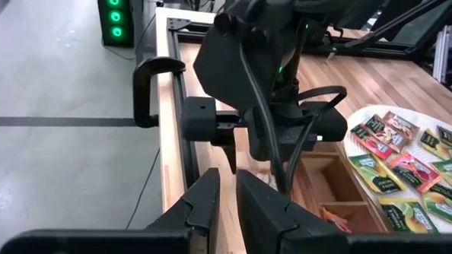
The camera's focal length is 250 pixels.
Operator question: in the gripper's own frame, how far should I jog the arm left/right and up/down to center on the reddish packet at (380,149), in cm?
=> 29.8 centimetres right; 11.5 centimetres down.
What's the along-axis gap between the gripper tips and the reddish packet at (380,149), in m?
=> ~0.317 metres.
